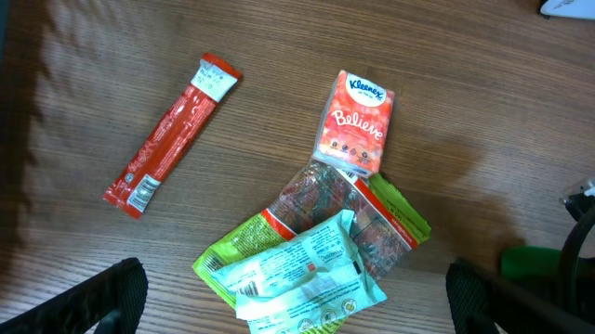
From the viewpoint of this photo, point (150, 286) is 27 cm away.
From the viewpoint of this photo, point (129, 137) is 25 cm away.
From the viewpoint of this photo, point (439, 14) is 27 cm away.
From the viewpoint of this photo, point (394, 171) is 28 cm away.
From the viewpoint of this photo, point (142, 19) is 24 cm away.
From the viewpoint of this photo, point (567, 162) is 31 cm away.
